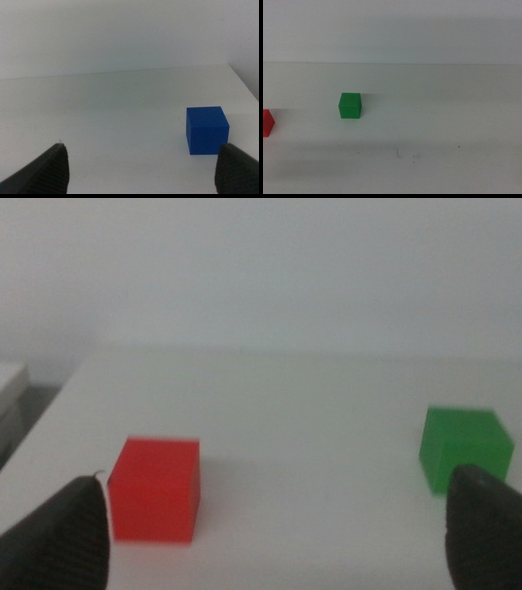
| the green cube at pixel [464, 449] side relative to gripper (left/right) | right |
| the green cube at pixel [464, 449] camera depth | 402 mm |
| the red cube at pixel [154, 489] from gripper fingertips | 236 mm |
